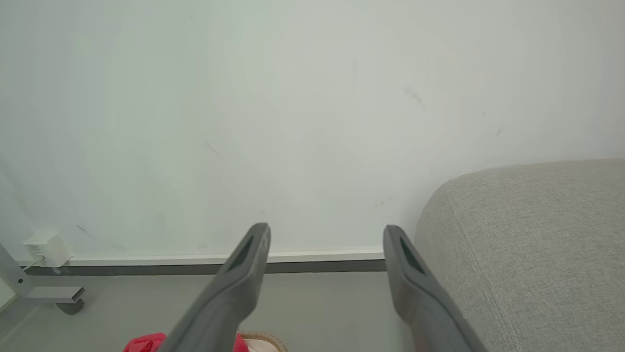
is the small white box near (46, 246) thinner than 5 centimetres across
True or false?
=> False
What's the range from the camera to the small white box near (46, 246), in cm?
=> 79.2 centimetres.
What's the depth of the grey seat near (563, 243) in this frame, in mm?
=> That's 273 millimetres.
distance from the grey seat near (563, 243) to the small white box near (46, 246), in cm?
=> Approximately 116.6 centimetres.
